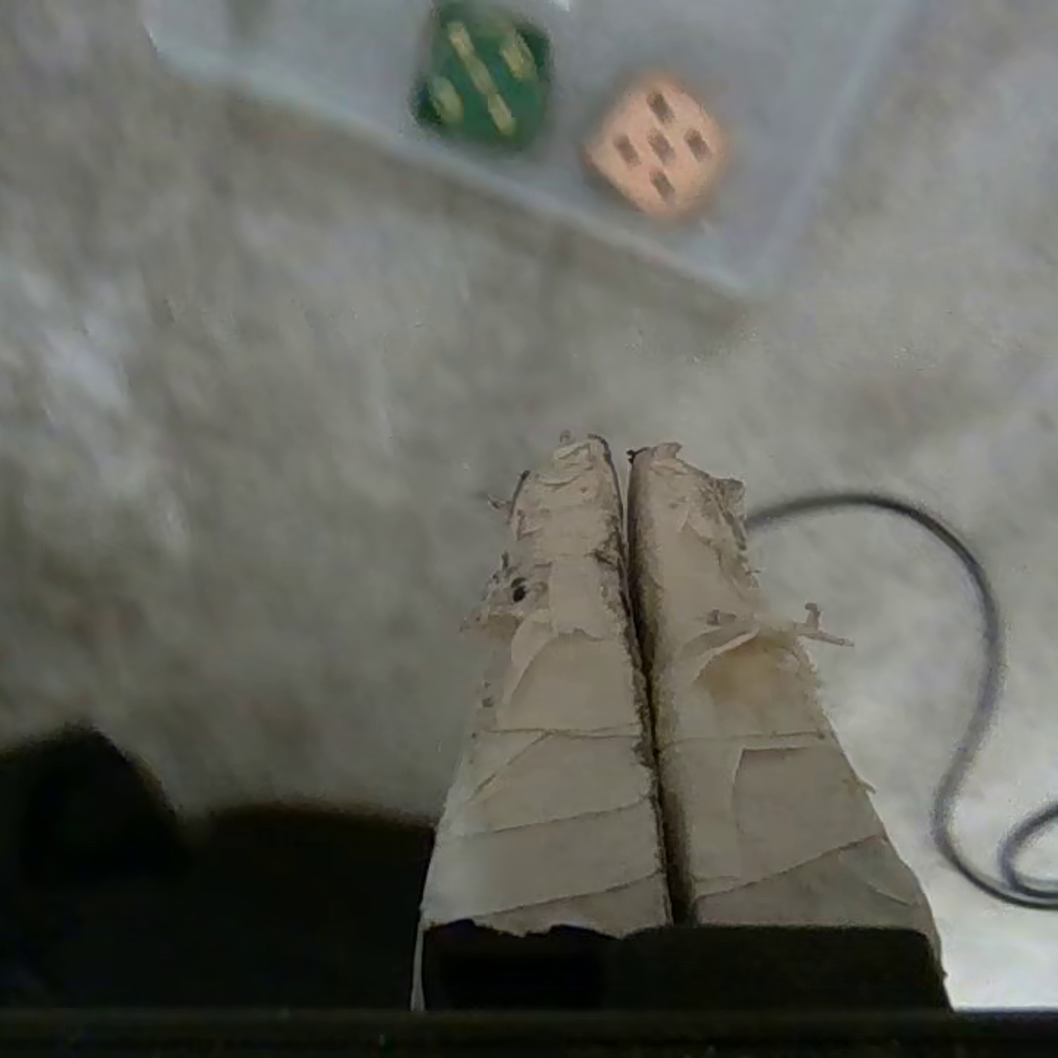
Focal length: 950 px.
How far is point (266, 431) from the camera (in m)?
0.495
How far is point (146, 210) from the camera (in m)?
0.444
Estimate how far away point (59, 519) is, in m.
0.508
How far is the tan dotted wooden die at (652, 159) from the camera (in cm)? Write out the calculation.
Physical size ~ 4.8 cm
Endpoints: (621, 195), (702, 106)
Apparent size = sqrt((702 - 621)**2 + (195 - 106)**2) = 120 px
Depth = focal length * physical size / apparent size = 950 * 4.8 / 120 = 38.0 cm
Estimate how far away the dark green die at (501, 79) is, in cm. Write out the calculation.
Physical size ~ 5.0 cm
Endpoints: (427, 62), (548, 90)
Apparent size = sqrt((548 - 427)**2 + (90 - 62)**2) = 124 px
Depth = focal length * physical size / apparent size = 950 * 5.0 / 124 = 38.3 cm
